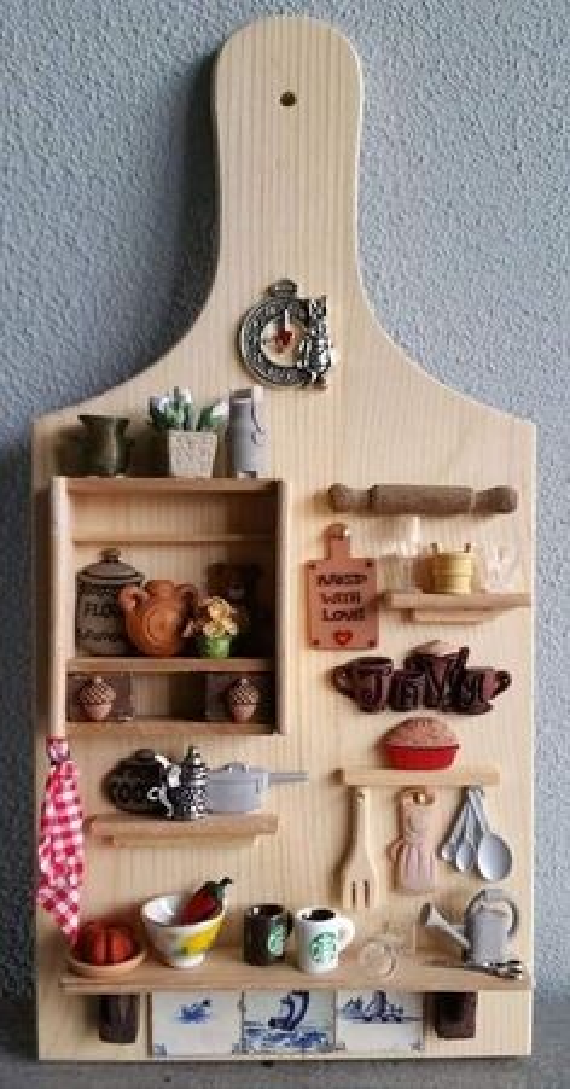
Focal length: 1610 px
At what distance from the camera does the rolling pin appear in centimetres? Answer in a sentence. I'd say 35.8cm.
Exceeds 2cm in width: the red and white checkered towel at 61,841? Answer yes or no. no
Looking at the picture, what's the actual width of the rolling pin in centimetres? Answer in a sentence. It's about 0.6cm across.
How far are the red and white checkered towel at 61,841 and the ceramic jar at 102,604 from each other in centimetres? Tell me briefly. About 5.3cm apart.
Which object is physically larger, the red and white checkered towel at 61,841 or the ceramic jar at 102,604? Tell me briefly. In real life, the red and white checkered towel.
